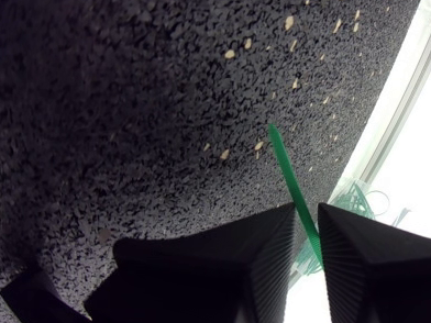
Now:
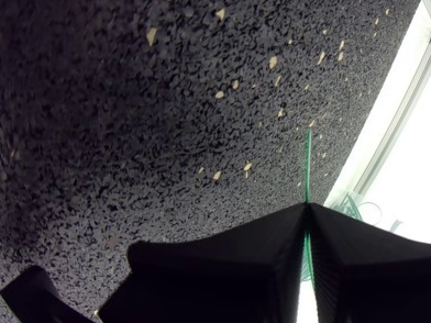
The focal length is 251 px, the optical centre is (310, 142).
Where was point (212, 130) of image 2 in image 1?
[220, 97]
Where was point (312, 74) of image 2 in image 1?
[328, 43]
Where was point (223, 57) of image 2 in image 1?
[235, 9]
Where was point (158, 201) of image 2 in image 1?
[156, 185]
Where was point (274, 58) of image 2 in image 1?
[290, 18]
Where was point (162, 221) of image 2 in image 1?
[161, 209]
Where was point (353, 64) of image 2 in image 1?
[367, 38]
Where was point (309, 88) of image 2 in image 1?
[325, 59]
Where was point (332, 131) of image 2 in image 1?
[345, 111]
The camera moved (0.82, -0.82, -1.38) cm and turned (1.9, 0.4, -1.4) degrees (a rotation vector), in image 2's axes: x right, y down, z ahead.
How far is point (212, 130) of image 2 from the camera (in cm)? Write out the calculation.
Match in image 1: (220, 97)
Lens distortion: too large to triangulate
Estimated depth ~ 9.2 cm
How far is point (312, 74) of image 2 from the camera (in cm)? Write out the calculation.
Match in image 1: (328, 43)
Lens distortion: too large to triangulate
Estimated depth ~ 13.3 cm
